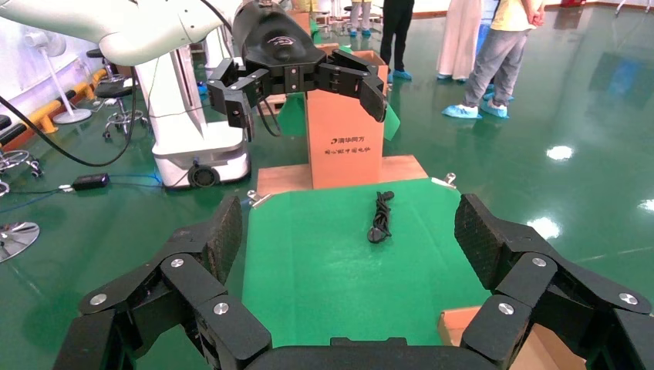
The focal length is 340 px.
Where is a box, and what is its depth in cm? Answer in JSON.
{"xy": [344, 131], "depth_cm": 131.9}
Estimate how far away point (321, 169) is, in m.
1.41
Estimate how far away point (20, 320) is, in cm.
113.9
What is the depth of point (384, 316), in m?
0.66
